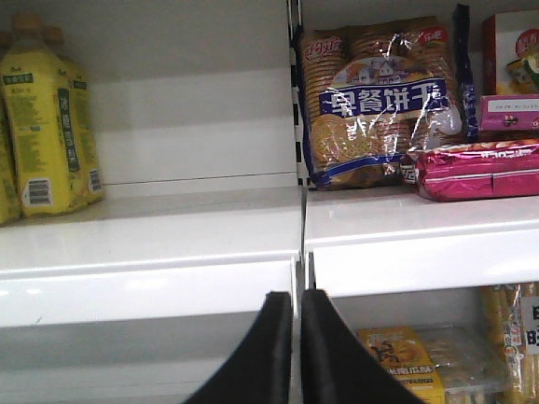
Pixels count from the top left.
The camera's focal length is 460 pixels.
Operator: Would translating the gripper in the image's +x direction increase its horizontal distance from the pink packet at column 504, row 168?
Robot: no
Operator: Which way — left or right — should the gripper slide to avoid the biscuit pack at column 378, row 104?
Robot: left
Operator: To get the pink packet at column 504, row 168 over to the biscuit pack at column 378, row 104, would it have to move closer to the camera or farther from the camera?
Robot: farther
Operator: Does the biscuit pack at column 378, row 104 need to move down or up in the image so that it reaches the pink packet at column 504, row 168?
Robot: down
